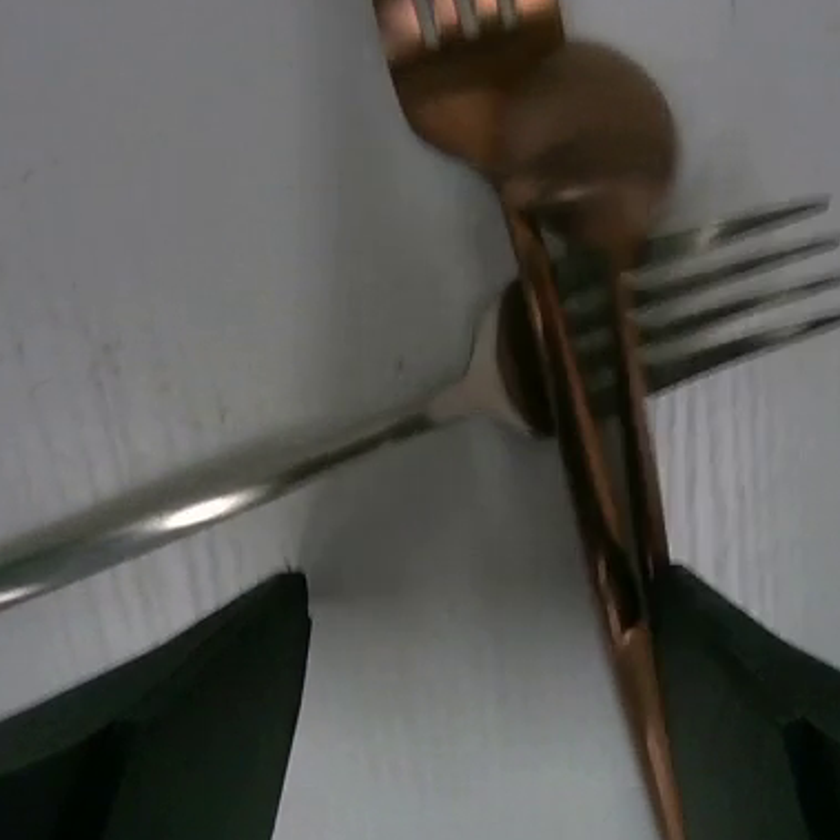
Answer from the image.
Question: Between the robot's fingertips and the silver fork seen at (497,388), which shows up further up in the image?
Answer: the silver fork seen at (497,388)

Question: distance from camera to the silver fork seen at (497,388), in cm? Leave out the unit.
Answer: 14.5

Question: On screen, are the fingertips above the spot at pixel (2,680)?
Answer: yes

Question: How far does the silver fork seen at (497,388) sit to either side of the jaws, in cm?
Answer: right by 0.3

